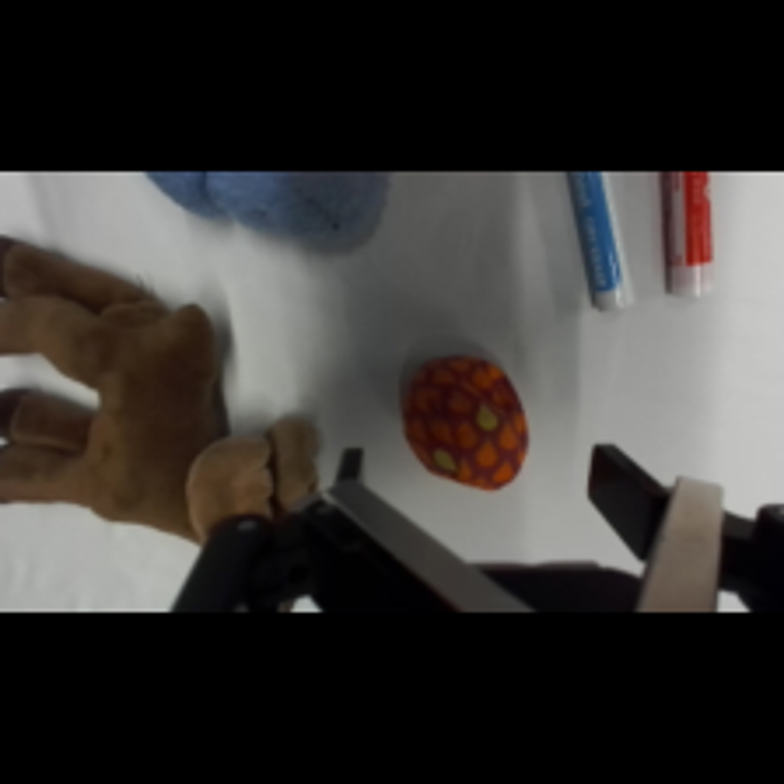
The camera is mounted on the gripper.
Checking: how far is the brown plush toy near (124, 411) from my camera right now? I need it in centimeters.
It's roughly 18.9 cm from the lens.
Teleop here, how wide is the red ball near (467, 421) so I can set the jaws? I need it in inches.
2.4 in wide.
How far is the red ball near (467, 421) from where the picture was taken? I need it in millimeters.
Its depth is about 199 mm.
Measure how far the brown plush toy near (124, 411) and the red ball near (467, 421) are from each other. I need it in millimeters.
Roughly 155 mm.
